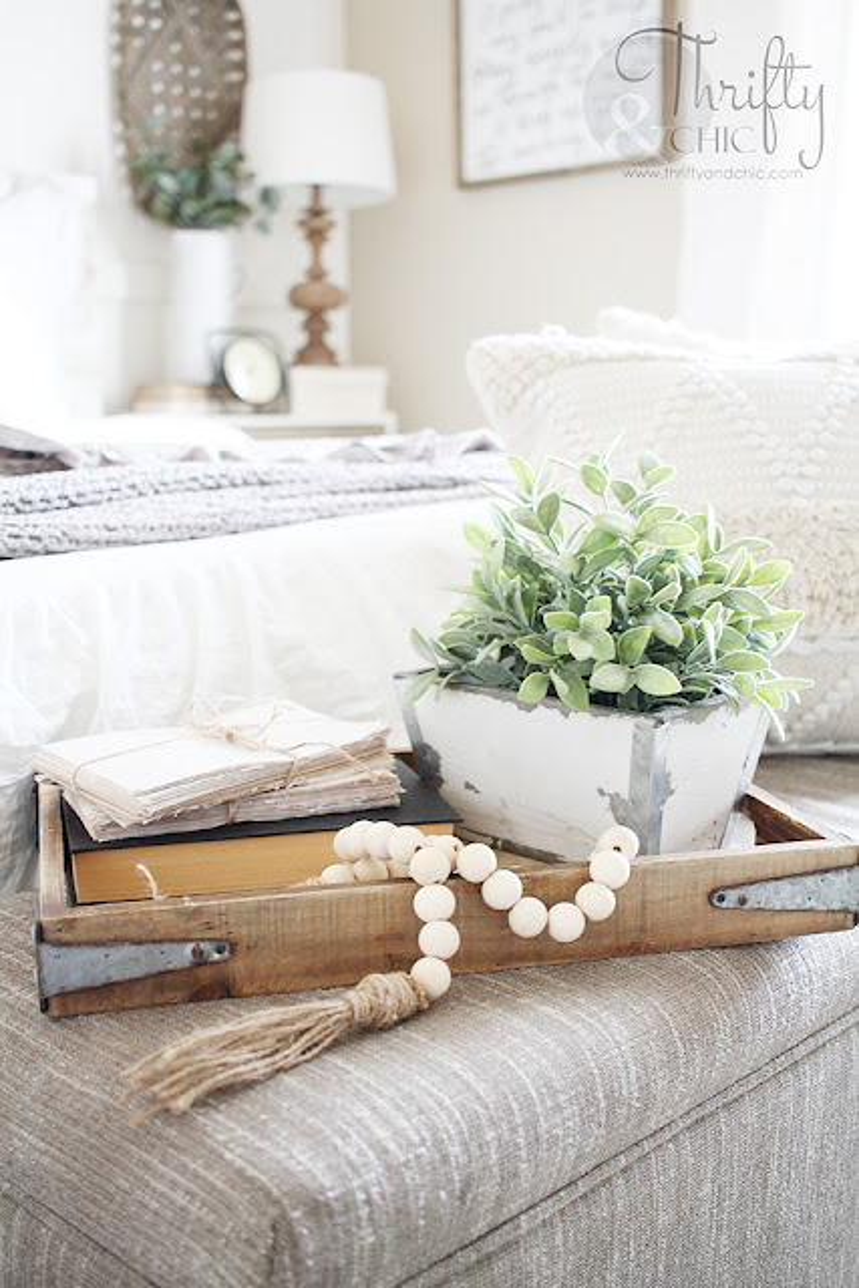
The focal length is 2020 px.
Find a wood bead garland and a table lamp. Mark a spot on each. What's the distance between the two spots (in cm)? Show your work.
Wood bead garland: at (391, 989), depth ≈ 124.6 cm
Table lamp: at (320, 168), depth ≈ 359.6 cm
Gap across the image ≈ 107.3 cm
Depth gap = 359.6 - 124.6 = 235.0 cm
Straight-line distance = √(gap across the image² + depth gap²) = √(107.3² + 235.0²) = 258.3 cm
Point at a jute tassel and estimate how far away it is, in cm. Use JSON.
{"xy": [268, 1041], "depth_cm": 120.5}
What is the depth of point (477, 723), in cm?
147.1
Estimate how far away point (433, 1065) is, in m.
1.21
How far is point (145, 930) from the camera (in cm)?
125.6
